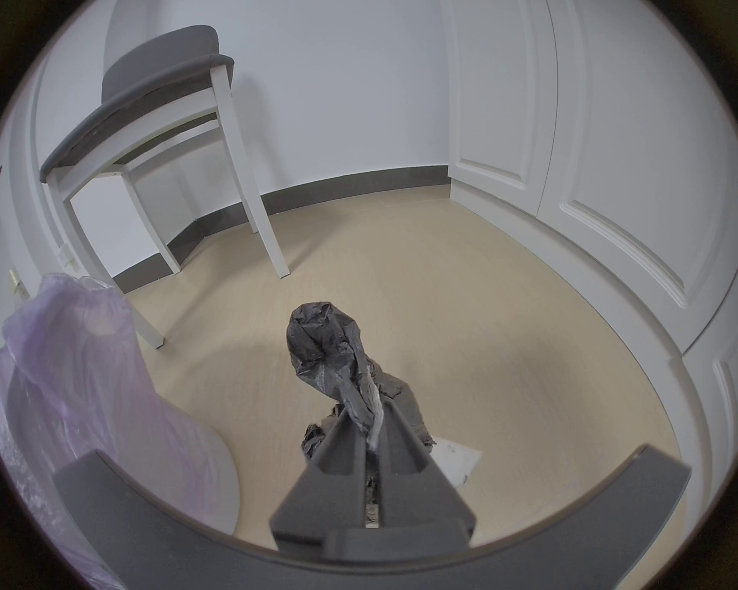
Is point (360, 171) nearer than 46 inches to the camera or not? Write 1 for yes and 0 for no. 1
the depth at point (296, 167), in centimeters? 67.7 centimeters.
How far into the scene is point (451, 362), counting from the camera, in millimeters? 242 millimeters.
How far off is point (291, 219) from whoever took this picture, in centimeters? 68.3 centimeters.
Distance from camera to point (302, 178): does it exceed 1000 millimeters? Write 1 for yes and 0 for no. 0
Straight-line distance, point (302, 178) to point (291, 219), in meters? 0.194 meters.
